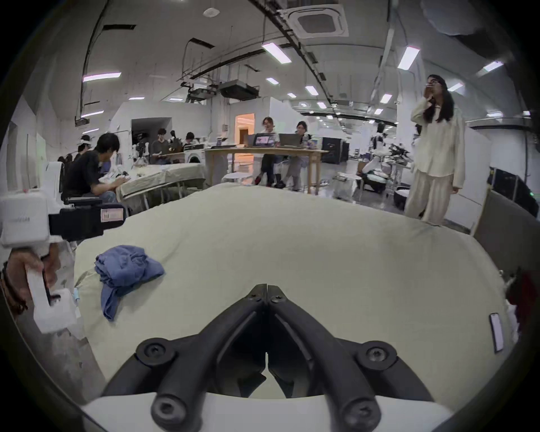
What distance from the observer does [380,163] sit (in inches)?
113.49

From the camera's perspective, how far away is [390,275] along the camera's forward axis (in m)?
0.35

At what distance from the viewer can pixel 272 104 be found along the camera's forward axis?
19.100 ft

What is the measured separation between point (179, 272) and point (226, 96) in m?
7.49

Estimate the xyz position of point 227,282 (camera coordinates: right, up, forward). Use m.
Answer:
(-0.102, -0.158, 0.355)

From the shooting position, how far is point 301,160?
2.28 meters

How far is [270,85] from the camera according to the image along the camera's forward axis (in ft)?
18.68

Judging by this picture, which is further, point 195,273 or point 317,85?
point 317,85

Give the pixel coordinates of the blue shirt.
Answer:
[126, 270]

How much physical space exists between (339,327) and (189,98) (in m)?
8.31

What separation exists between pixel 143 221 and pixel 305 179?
246.0cm

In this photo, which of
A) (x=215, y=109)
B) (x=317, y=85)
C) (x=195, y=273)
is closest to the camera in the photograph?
(x=195, y=273)

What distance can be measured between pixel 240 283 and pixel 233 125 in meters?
8.10

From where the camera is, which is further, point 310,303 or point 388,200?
point 388,200

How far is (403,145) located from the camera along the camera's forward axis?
68.28 inches

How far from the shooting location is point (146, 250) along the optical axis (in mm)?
431

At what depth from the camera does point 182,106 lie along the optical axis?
5.21 m

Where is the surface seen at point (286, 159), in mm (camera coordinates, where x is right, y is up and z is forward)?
(309, 1051, 2842)
